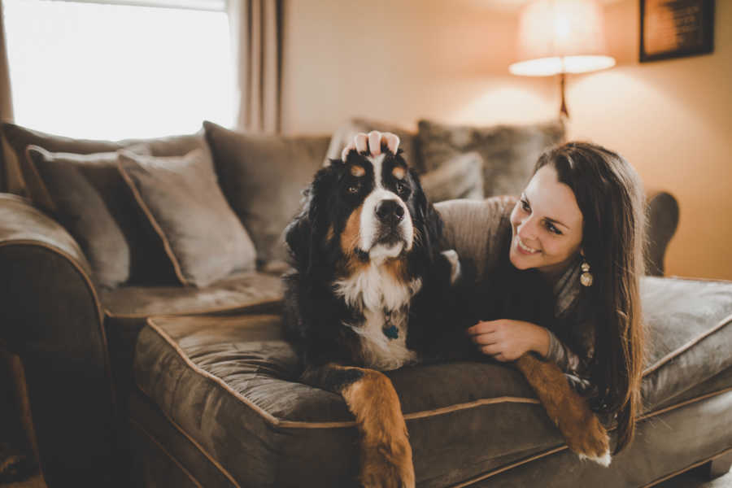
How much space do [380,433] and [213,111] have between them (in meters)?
2.82

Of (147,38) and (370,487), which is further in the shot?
(147,38)

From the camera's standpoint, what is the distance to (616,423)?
1.38 meters

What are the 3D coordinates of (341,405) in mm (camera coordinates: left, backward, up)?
(51, -1113, -330)

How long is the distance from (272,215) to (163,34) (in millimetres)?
1526

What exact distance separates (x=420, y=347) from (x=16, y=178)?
2463mm

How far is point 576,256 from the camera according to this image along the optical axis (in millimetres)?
1548

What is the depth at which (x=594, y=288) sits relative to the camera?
1433 mm

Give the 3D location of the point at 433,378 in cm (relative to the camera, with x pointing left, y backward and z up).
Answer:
(-15, -123, -30)

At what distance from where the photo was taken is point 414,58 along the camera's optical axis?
3.76 meters

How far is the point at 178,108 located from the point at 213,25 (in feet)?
1.83

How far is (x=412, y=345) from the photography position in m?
1.42

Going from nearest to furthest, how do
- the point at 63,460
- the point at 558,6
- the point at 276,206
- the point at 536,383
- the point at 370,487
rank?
the point at 370,487 → the point at 536,383 → the point at 63,460 → the point at 276,206 → the point at 558,6

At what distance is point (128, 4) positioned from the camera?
316 cm

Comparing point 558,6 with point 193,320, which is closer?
point 193,320

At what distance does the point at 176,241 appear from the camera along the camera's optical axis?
84.6 inches

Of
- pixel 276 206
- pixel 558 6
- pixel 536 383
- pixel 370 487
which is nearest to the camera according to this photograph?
pixel 370 487

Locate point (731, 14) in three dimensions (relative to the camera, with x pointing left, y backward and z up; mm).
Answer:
(-2029, -3027, 1275)

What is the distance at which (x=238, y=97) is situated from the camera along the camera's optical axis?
3219 millimetres

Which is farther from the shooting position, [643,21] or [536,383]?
[643,21]

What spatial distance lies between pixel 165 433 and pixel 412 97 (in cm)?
292

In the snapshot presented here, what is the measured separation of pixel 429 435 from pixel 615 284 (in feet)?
2.08

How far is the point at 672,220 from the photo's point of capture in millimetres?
2395
